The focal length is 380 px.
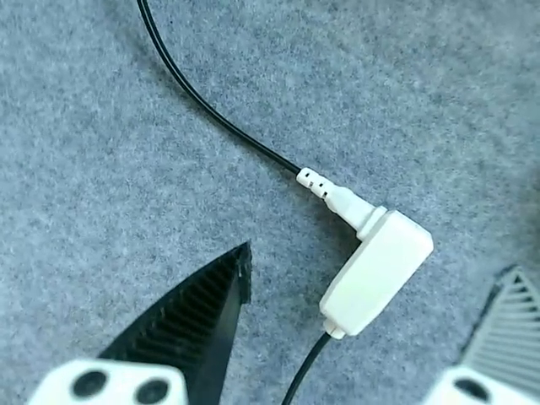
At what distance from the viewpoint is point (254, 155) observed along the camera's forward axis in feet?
0.546

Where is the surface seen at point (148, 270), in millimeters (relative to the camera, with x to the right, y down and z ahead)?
(-58, 32, 180)

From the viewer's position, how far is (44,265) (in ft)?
0.614

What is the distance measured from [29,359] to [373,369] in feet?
0.560

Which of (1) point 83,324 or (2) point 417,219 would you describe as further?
(1) point 83,324

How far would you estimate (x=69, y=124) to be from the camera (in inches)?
6.97

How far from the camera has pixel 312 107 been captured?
0.160 metres

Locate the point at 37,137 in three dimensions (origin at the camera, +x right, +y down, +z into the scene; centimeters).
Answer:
(-11.0, -3.1, 18.0)

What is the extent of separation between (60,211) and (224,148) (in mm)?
86

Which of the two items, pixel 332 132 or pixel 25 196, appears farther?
pixel 25 196

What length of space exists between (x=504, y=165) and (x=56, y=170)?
19.6cm

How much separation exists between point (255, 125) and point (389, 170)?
0.060 meters

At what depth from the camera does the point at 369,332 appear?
16.8 cm

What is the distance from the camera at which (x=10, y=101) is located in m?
0.180

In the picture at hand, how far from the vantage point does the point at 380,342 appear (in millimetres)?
167

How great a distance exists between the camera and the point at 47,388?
71 mm

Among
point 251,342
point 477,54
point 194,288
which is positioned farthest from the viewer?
point 251,342

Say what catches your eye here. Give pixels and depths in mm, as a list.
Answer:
- black lead [210,110]: 164 mm
- white angled plug [376,269]: 137 mm
